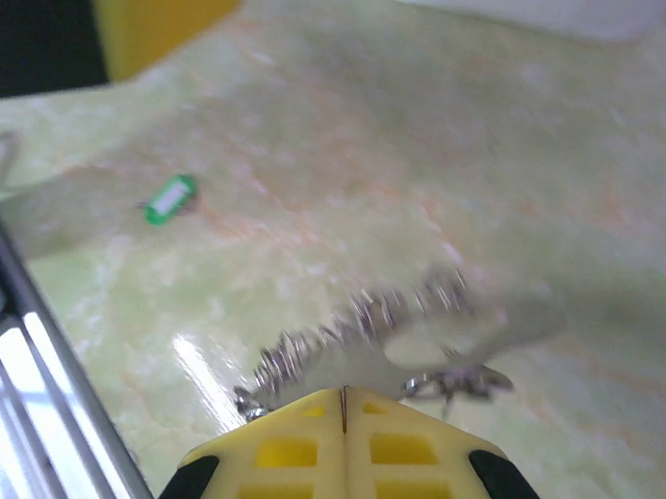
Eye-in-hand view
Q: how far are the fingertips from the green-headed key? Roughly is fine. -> 28 centimetres.
